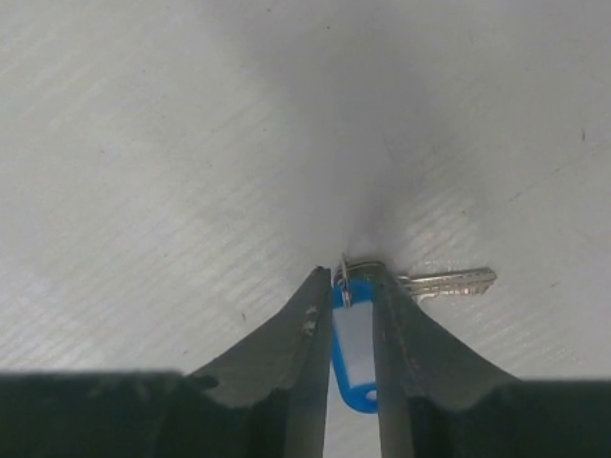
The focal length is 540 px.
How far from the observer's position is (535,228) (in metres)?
0.165

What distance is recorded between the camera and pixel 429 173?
16.2cm

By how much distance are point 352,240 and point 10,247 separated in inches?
4.24

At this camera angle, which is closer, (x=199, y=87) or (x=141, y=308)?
(x=199, y=87)

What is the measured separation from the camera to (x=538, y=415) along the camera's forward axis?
1.23 inches

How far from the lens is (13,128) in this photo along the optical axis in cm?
16.7

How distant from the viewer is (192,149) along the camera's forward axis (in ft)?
0.542

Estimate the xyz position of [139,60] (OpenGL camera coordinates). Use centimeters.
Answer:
(-4.8, 4.9, -15.9)

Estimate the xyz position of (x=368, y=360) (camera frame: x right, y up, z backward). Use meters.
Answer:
(0.022, -0.044, -0.181)

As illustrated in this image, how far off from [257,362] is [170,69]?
10.5cm

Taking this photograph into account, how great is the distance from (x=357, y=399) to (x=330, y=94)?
10.1 cm

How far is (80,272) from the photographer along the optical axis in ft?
0.584

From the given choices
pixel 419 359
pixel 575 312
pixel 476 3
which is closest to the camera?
pixel 419 359

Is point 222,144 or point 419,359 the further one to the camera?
point 222,144

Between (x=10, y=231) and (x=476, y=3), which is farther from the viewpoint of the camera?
(x=10, y=231)

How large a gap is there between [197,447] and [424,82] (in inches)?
5.42

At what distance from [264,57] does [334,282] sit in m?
0.072

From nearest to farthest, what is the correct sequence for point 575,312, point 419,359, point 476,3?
1. point 419,359
2. point 476,3
3. point 575,312

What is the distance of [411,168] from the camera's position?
0.533 ft

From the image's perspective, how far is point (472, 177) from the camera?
6.37 inches

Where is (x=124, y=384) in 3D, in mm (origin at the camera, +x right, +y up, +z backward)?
(-11, -10, -35)

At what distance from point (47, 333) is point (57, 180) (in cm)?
5.2

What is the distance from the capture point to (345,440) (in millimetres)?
190
